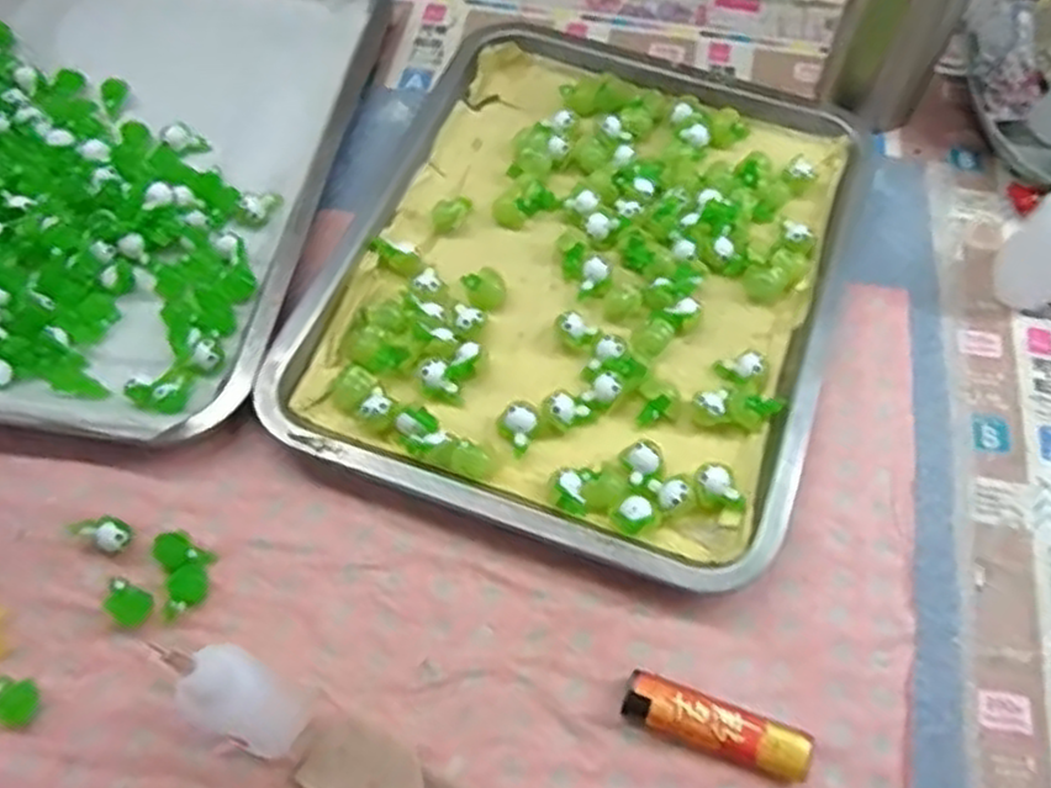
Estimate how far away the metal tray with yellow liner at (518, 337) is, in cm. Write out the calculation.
Opposite edges: (276, 336), (793, 510)
Physical size: about 29.8 cm
Apparent size = sqrt((793 - 276)^2 + (510 - 336)^2) = 545 px
Focal length: about 840 px
Distance from the camera = focal length * physical size / apparent size = 840 * 29.8 / 545 = 45.9 cm
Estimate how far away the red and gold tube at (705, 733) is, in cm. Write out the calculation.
Opposite edges: (624, 692), (810, 765)
Physical size: about 8.5 cm
Apparent size = sqrt((810 - 624)^2 + (765 - 692)^2) = 200 px
Distance from the camera = focal length * physical size / apparent size = 840 * 8.5 / 200 = 35.7 cm
